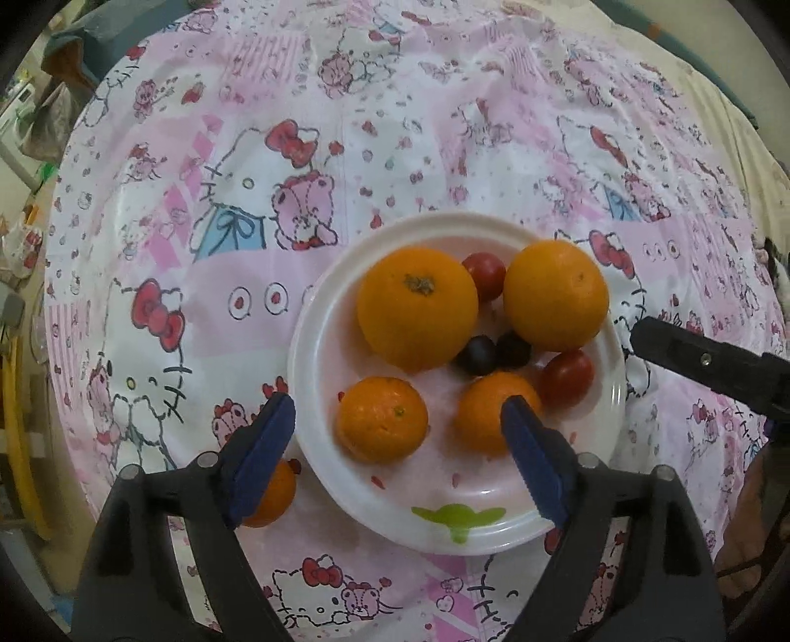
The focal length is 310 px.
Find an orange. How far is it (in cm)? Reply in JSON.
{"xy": [418, 297], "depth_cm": 13.3}
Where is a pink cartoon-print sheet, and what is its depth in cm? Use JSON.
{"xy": [256, 137], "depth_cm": 19.9}
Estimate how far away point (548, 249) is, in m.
0.145
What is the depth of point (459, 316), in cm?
13.8
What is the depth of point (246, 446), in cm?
7.6
